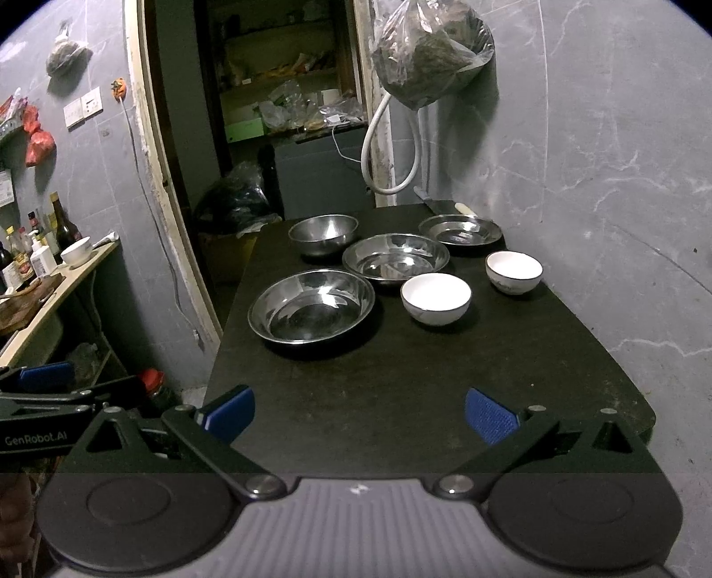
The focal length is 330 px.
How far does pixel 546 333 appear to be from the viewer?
355mm

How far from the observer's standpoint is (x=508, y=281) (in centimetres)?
40.1

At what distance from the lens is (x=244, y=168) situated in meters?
1.887

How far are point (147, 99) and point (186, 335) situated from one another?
2.967 feet

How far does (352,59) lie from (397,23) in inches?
57.90

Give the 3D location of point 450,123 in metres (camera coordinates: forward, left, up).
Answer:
(0.671, -0.213, 0.430)

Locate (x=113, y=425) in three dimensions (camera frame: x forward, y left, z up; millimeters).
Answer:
(68, 69, -33)

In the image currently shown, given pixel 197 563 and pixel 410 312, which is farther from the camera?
pixel 410 312

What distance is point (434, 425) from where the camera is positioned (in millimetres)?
275

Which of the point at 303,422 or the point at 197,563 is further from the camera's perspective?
the point at 303,422

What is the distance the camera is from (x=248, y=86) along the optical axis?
1.746 meters

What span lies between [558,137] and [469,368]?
1.062ft

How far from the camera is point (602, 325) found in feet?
1.067

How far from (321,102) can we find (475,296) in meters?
2.040

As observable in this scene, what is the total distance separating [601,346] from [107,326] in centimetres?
154.8

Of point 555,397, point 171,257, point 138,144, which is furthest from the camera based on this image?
point 171,257

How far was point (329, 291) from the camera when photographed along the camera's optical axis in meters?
0.455

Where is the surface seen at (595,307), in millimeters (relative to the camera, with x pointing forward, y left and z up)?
(336, -296, -2)

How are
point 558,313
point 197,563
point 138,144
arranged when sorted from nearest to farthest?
point 197,563 < point 558,313 < point 138,144

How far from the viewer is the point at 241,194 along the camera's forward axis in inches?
70.37

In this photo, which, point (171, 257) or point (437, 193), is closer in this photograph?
point (437, 193)

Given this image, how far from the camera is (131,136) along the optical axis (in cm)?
75.4

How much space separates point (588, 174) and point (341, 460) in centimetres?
40.9
